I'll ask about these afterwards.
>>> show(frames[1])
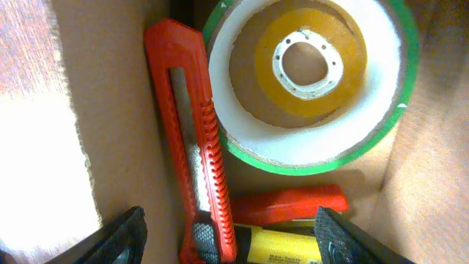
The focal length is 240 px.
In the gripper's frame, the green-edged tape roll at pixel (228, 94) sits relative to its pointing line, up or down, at 3.4 cm up.
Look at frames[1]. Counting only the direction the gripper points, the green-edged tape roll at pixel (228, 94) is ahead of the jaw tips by 6.1 cm.
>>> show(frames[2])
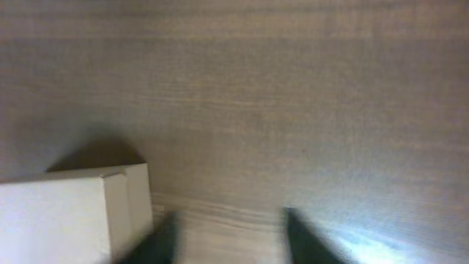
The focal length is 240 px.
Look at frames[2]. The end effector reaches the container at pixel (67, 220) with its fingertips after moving 19.2 cm to the left, 13.6 cm down and 13.2 cm forward.
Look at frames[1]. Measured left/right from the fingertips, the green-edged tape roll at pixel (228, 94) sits 0.3 cm to the left.
